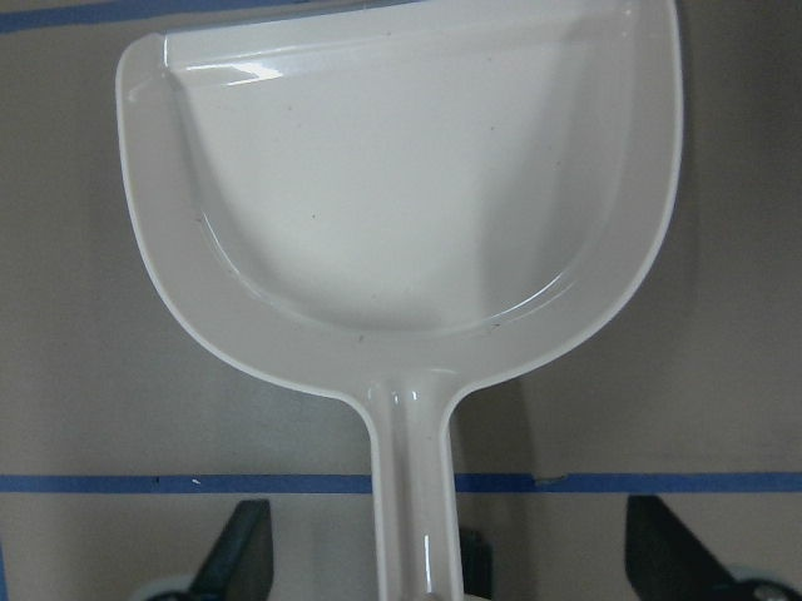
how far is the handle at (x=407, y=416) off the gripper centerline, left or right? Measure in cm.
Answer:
1.1 left
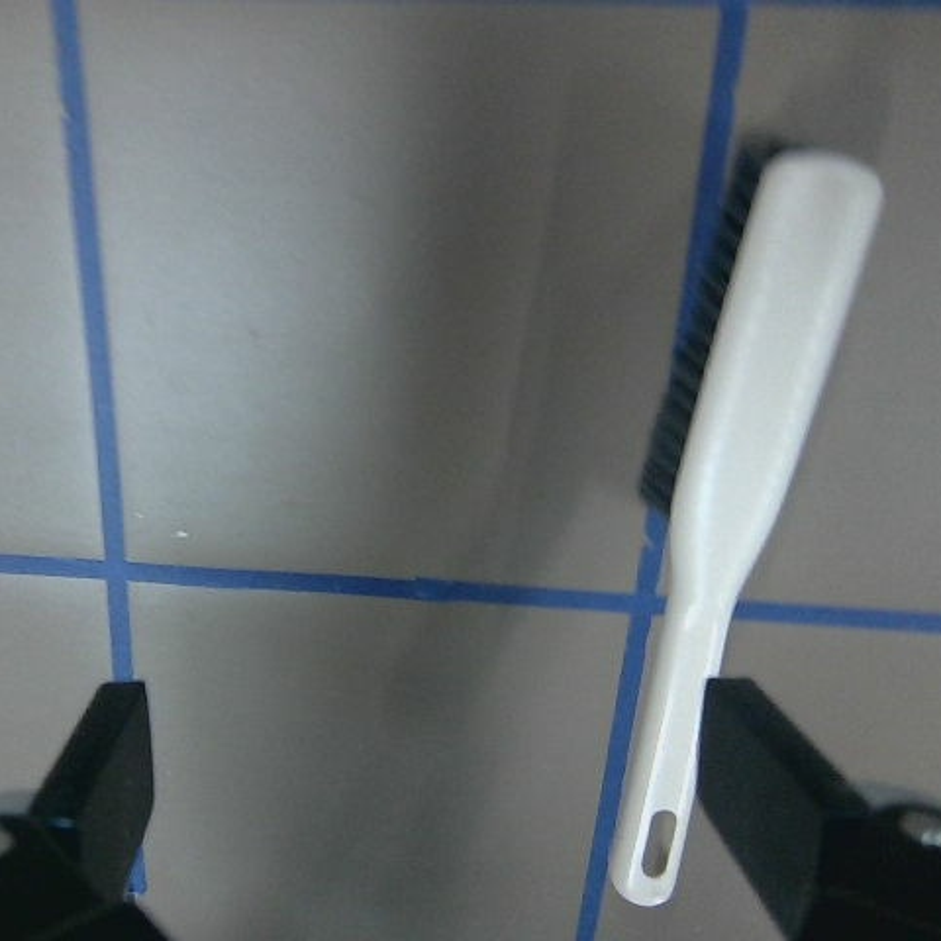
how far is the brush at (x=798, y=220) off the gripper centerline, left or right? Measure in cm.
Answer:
12.6 right
